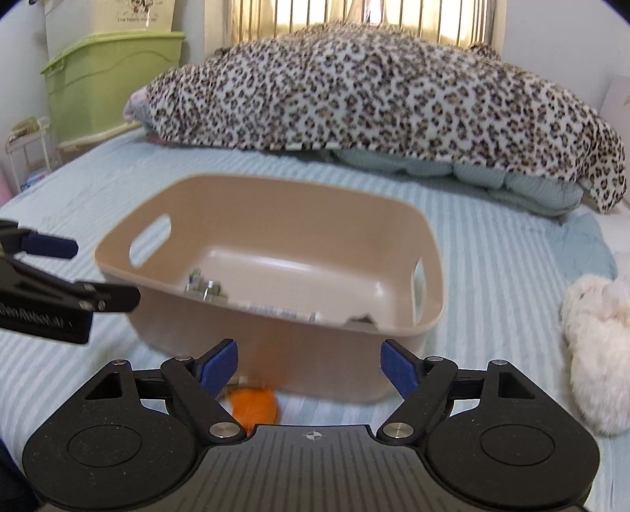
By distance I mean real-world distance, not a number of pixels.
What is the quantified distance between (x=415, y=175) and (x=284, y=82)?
399mm

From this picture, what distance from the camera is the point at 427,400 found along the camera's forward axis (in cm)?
6.9

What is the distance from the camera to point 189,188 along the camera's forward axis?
0.332m

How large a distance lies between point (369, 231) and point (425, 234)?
3.17 inches

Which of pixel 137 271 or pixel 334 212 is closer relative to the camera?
pixel 137 271

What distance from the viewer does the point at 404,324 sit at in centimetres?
27.6

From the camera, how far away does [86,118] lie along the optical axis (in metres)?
0.793

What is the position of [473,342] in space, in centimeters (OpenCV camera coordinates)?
(18.1, 7.5, 29.4)

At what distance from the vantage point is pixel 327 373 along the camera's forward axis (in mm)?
203

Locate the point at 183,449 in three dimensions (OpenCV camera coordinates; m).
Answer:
(-0.027, 0.035, 0.048)

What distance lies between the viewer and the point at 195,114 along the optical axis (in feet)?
2.321

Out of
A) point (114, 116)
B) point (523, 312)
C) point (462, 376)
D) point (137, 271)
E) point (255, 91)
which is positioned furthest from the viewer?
point (114, 116)

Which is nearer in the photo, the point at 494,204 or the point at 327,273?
the point at 327,273

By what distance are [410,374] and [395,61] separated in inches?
27.00

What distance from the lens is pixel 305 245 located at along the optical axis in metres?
0.368

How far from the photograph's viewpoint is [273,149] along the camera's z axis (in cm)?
70.9

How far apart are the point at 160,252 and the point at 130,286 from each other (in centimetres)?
15.7
